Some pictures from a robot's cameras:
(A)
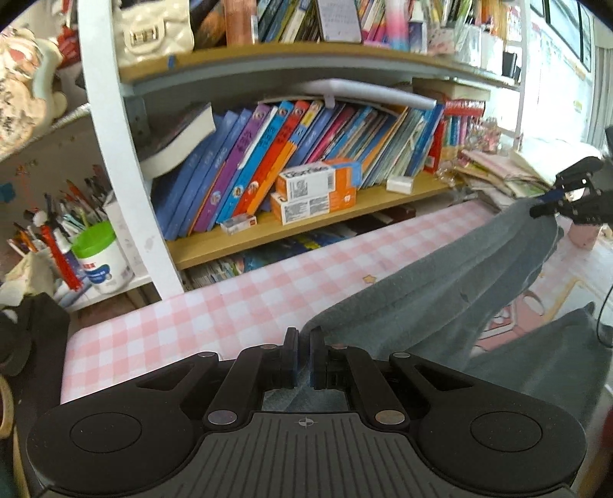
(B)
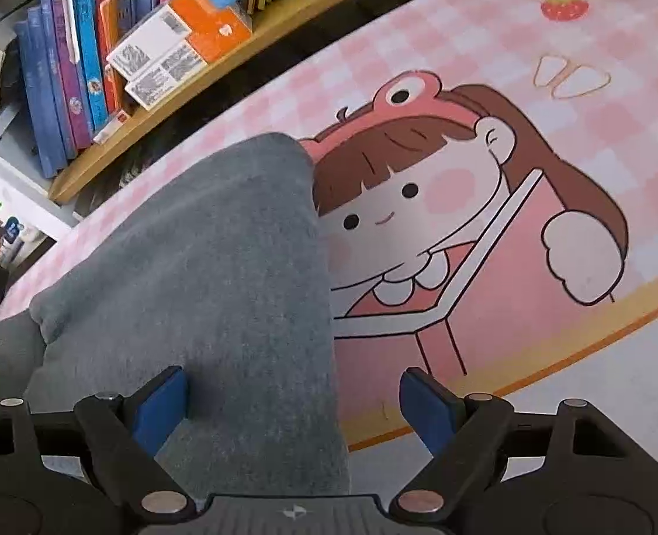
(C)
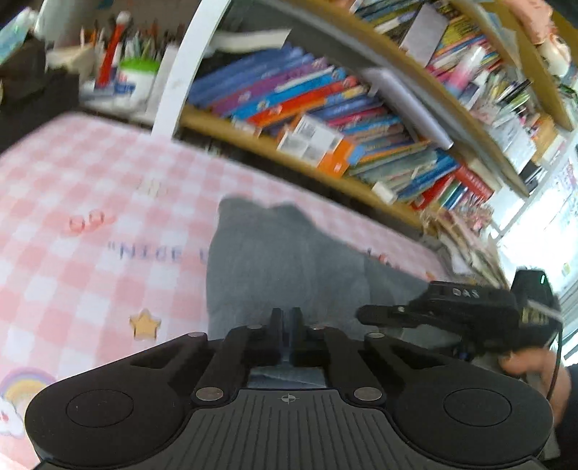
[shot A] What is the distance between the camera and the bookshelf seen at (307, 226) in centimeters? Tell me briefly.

It's 48.4 cm away.

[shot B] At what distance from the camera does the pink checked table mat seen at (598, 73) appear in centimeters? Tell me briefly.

Maybe 20.3 cm.

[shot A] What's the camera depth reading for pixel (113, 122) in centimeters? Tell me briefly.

It's roughly 24.5 cm from the lens.

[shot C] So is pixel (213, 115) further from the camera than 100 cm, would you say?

nope

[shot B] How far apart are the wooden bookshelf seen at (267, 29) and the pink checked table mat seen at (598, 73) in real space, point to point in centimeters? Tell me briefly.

30.3 cm or so.

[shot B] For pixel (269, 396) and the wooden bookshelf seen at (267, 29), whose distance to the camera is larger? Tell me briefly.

The wooden bookshelf seen at (267, 29) is the farther one.

